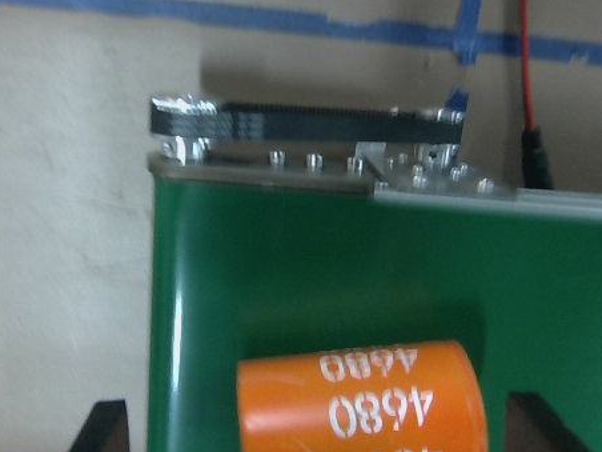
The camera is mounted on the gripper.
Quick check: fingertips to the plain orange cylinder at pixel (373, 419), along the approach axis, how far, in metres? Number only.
0.050
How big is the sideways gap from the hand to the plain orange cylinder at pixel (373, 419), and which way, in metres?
right: 0.026
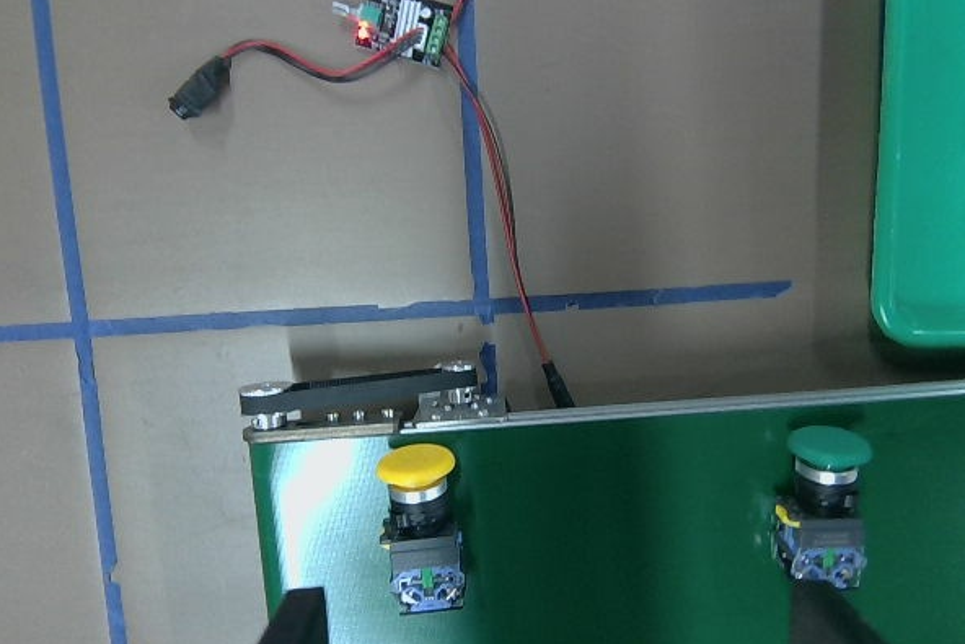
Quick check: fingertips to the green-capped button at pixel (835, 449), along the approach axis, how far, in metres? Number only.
0.211
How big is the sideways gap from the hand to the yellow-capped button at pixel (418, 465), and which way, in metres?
left: 0.050
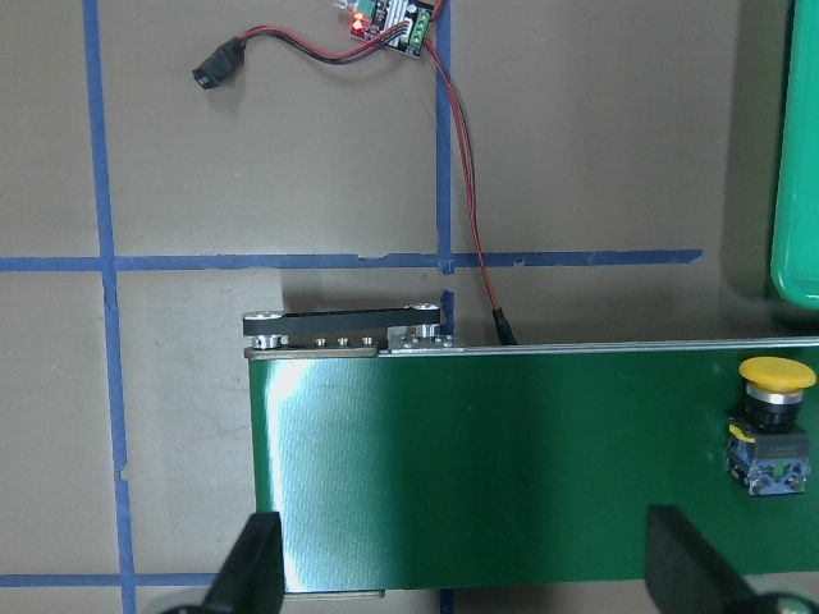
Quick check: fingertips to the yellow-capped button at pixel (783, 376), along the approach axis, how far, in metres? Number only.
0.186
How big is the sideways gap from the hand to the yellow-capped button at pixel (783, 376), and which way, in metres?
right: 0.205
